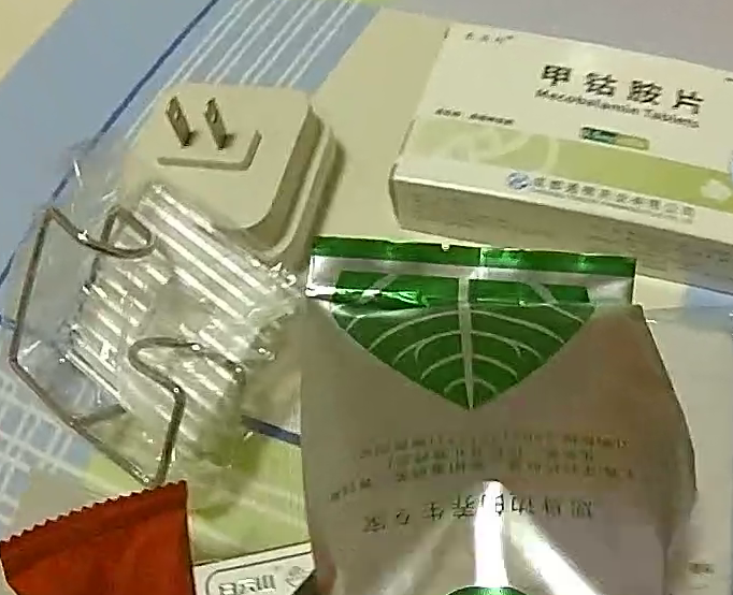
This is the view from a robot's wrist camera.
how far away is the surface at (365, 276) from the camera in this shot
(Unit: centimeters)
16.8 cm
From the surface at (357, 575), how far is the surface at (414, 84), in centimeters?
21.1 cm
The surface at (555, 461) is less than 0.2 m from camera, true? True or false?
true
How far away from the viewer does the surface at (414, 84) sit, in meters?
0.284 m
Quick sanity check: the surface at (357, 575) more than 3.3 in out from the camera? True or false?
true
